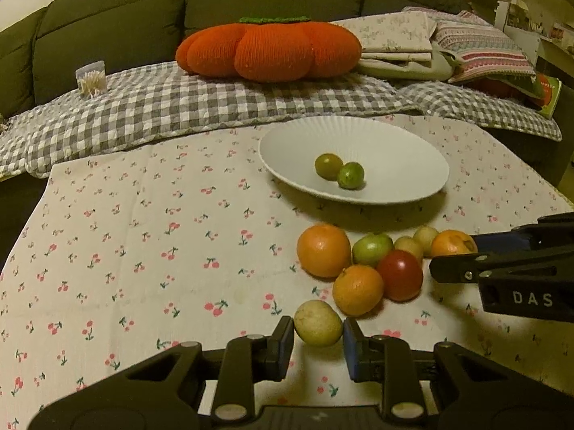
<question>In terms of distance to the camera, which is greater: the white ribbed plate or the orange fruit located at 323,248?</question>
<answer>white ribbed plate</answer>
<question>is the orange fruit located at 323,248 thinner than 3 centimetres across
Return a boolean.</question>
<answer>false</answer>
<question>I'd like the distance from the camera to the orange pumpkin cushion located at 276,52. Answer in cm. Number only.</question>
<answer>39.0</answer>
